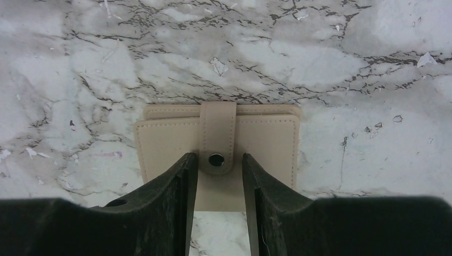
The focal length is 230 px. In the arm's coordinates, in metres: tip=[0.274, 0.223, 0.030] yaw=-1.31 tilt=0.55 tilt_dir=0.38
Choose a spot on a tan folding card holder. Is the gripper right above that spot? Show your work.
Tan folding card holder: pixel (220, 130)
Where the gripper would land: (219, 157)
Offset right in the picture: about 0.001 m
Offset up in the picture: about 0.018 m
Picture right, in the arm's axes = (cos(yaw), sin(yaw)) = (cos(-1.31), sin(-1.31)) = (0.258, -0.966)
Picture up, in the arm's axes = (-sin(yaw), cos(yaw)) = (0.966, 0.258)
Move = offset right * picture right + offset up * picture up = 0.001 * (0.258, -0.966) + 0.018 * (0.966, 0.258) = (0.018, 0.004) m
New position = tip + move = (0.274, 0.223) + (0.018, 0.004) = (0.292, 0.227) m
Length of the move = sqrt(0.018^2 + 0.004^2) = 0.018 m
Lined up (within 0.02 m)? 0.018 < 0.02, so yes
